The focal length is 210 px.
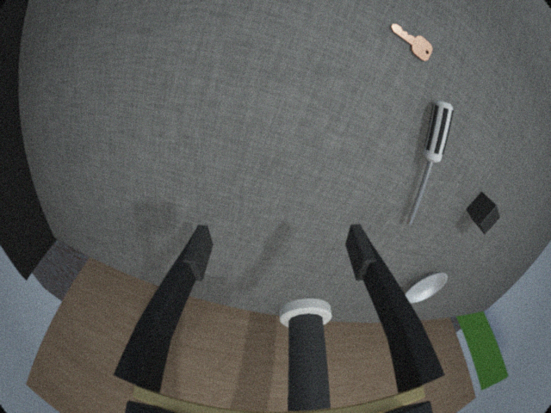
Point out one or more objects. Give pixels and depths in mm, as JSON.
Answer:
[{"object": "screwdriver", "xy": [434, 145], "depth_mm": 148}, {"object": "bowl", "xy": [425, 286], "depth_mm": 302}, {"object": "key", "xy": [415, 43], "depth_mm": 110}, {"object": "cube", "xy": [483, 212], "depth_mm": 177}]

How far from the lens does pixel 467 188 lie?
18.8 cm

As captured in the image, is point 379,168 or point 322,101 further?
point 379,168

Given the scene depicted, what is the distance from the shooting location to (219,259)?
0.263m

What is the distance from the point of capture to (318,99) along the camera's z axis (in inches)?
5.97

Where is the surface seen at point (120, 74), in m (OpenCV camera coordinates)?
(-0.144, -0.123, 0.132)

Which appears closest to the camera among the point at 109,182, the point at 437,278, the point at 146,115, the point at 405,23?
the point at 405,23

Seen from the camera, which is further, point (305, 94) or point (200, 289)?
point (200, 289)

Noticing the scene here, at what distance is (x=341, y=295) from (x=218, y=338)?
326mm

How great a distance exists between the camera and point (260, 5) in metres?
0.107

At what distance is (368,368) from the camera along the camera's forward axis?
442mm

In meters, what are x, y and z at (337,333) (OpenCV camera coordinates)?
(0.182, 0.375, 0.528)

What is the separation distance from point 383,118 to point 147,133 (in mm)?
217

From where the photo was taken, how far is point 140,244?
25.8 cm

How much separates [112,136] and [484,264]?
2.191ft

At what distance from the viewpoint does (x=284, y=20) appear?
0.115 metres

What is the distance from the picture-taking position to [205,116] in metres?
0.161

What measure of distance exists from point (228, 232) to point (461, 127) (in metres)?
0.286
